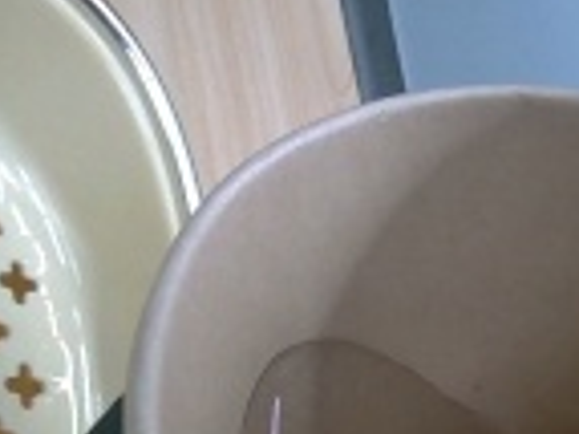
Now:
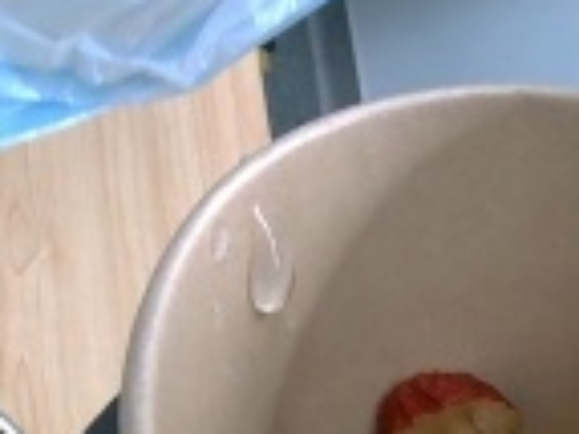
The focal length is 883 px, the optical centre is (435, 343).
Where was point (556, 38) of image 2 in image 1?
out of view
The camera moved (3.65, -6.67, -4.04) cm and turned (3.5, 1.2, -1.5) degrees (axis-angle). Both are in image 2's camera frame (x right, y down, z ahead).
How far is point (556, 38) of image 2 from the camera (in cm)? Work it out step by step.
Same point in image 1: out of view, so can't triangulate
Estimated depth ~ 158.3 cm
